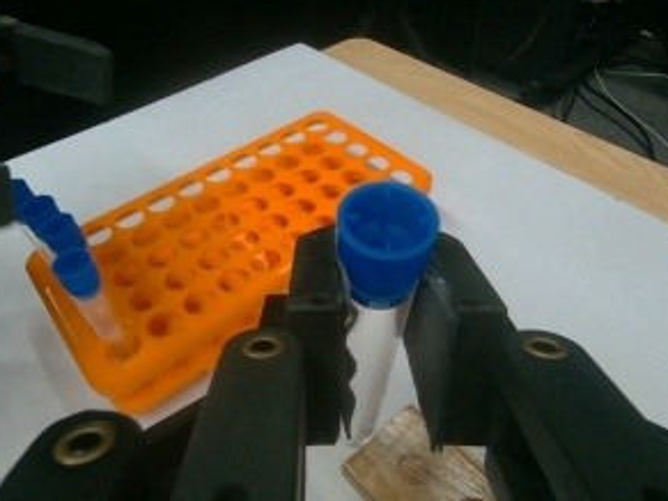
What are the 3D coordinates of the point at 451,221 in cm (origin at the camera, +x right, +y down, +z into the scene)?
(8.8, -2.2, 37.7)

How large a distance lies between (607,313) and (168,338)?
263 millimetres

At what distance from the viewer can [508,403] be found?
6.7 centimetres

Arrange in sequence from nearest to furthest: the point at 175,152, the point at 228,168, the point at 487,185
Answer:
the point at 228,168 < the point at 487,185 < the point at 175,152

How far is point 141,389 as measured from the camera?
264 millimetres

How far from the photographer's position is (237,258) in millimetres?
293

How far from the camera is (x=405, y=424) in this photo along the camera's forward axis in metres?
0.18

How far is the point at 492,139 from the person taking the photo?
0.45 metres

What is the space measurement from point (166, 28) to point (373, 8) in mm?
674

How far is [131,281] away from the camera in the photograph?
292mm

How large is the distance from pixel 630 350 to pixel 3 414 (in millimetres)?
366

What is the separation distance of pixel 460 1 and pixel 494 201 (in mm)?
1260

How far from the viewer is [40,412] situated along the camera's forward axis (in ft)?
0.93

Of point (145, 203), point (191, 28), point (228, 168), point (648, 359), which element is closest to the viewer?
point (648, 359)

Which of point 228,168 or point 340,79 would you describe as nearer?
point 228,168

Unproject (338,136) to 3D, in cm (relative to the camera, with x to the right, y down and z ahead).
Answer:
(0.4, -9.2, 40.2)

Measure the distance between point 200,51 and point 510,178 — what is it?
1028mm

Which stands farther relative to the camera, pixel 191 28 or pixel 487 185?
pixel 191 28

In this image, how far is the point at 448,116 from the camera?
0.48 meters

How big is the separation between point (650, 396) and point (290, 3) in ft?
4.50

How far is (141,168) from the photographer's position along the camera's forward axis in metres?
0.44

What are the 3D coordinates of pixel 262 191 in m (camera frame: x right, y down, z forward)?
(-0.048, -0.040, 0.335)

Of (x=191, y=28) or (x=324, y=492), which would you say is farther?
(x=191, y=28)
